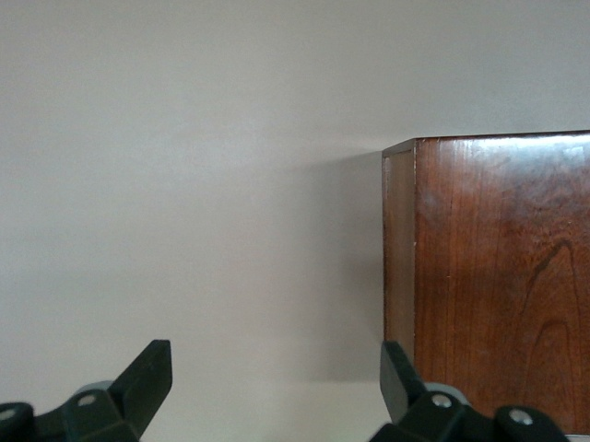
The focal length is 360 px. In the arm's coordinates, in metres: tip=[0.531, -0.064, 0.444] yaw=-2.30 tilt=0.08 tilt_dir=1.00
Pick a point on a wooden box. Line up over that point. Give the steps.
Wooden box: at (486, 214)
Going straight down, the gripper lands at: (312, 234)
Error right in the picture ≈ 0.195 m
Error up in the picture ≈ 0.047 m
Picture right, in the arm's axes = (cos(yaw), sin(yaw)) = (cos(-2.30), sin(-2.30)) = (-0.666, -0.746)
Picture up, in the arm's axes = (-sin(yaw), cos(yaw)) = (0.746, -0.666)
Move = error right · picture right + error up · picture up = 0.195 · (-0.666, -0.746) + 0.047 · (0.746, -0.666) = (-0.095, -0.177) m
New position = tip + move = (0.531, -0.064) + (-0.095, -0.177) = (0.436, -0.241) m
Distance to move = √((-0.095)² + (-0.177)²) = 0.201 m
Lined up before moving (within 0.02 m)? 0.201 ≥ 0.02, so no
